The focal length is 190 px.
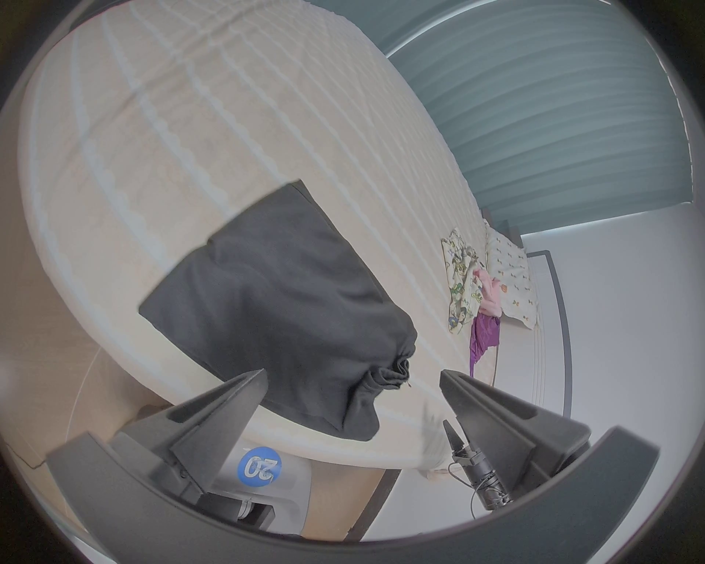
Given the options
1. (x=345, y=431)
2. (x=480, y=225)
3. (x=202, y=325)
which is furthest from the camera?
(x=480, y=225)

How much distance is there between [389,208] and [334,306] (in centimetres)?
23.5

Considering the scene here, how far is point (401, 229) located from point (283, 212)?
0.826 ft

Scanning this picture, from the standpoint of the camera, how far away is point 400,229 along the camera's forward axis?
36.1 centimetres

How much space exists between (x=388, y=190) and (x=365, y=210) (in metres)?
0.099

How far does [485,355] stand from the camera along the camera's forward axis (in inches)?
30.00

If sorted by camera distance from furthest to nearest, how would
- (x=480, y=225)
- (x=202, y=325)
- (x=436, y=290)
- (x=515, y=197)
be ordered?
(x=515, y=197) → (x=480, y=225) → (x=436, y=290) → (x=202, y=325)

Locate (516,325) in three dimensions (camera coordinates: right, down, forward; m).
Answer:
(1.000, 0.264, 0.917)

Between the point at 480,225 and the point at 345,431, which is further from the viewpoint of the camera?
the point at 480,225

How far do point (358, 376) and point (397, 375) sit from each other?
0.076 m

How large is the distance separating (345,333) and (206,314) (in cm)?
13.9

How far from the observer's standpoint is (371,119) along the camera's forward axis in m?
0.363

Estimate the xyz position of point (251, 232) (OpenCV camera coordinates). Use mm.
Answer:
(-89, -44, 155)

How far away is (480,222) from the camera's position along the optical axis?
1068 millimetres

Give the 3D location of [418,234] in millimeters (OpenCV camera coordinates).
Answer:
(149, -109, 409)

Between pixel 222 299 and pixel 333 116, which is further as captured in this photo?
pixel 333 116

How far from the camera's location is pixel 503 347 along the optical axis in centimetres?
89.9

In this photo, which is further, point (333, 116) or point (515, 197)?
point (515, 197)

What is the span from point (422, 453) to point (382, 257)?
459mm

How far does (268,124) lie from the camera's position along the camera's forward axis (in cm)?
19.3

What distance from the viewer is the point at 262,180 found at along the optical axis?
0.612 feet

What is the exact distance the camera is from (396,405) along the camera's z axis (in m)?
0.289

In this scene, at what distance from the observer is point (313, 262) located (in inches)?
7.70
